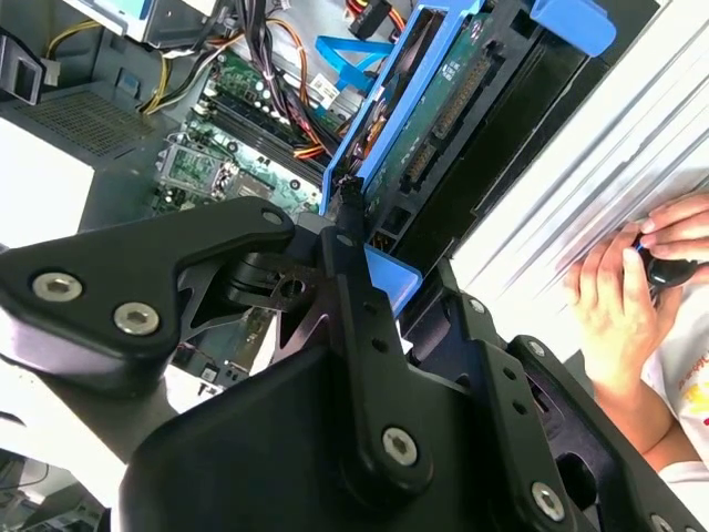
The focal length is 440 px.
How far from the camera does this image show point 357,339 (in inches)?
3.15

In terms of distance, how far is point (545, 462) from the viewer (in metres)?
0.07

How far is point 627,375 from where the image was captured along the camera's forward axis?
504 mm

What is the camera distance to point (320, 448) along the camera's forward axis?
0.06 m

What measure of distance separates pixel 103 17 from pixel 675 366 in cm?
75.1

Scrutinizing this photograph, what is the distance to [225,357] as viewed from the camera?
18.22 inches

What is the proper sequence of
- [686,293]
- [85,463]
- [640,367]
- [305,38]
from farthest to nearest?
[686,293], [640,367], [305,38], [85,463]

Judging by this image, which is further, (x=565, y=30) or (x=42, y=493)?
(x=42, y=493)

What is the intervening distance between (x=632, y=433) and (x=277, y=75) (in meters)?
0.64

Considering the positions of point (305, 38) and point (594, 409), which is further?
point (305, 38)

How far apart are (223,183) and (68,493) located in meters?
2.43

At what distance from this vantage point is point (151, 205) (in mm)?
503

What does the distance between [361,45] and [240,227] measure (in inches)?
10.21

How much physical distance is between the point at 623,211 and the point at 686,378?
0.33 metres

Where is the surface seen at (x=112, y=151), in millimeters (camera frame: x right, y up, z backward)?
(-200, 94, -363)

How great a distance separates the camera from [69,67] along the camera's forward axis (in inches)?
15.95

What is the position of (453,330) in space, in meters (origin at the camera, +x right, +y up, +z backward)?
(0.027, -0.018, -0.117)

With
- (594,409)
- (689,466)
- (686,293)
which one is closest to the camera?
(594,409)

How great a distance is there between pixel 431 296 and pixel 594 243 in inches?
16.87

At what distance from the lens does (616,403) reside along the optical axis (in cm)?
55.2

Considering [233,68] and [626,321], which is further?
[626,321]

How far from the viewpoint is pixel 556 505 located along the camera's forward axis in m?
0.07

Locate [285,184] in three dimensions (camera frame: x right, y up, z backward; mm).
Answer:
(-72, 85, -472)
